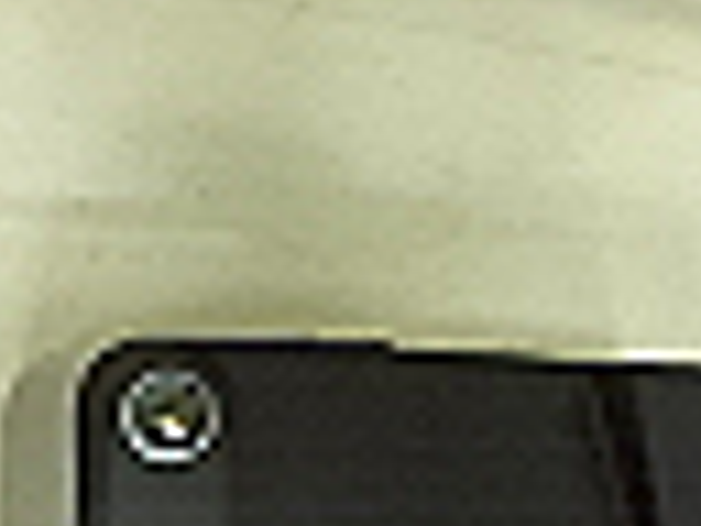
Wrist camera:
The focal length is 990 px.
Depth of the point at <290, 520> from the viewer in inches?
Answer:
23.7 inches
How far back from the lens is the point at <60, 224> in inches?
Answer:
35.8 inches
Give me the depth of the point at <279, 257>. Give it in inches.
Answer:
38.7 inches
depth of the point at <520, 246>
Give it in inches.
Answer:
43.4 inches
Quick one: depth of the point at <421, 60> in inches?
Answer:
44.1 inches
